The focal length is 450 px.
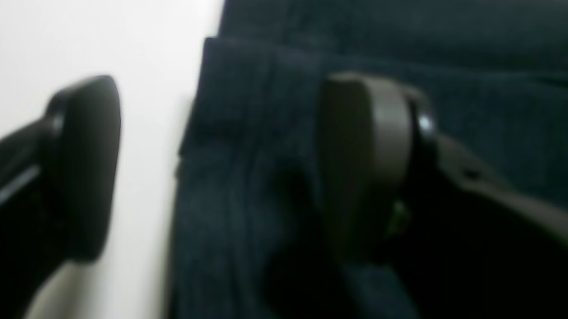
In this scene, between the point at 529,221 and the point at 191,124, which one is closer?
the point at 529,221

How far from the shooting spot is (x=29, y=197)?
73 mm

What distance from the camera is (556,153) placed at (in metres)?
0.16

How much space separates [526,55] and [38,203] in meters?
0.16

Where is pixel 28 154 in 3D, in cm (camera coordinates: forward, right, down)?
(7.4, -4.6, -0.1)

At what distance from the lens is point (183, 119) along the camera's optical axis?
0.15 m

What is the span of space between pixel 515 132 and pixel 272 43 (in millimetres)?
85

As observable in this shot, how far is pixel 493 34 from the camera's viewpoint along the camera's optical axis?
16.1 centimetres

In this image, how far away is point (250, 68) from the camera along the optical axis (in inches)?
5.46

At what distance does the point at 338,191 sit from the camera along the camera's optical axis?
9.9 cm

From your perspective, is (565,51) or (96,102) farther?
(565,51)

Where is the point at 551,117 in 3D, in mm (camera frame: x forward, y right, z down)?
(159, 87, -14)

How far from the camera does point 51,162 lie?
0.08 m

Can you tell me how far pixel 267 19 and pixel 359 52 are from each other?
0.03 metres

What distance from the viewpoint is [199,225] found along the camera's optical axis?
0.13m

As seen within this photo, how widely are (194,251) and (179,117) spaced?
0.149 ft

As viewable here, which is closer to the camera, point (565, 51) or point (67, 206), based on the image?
point (67, 206)
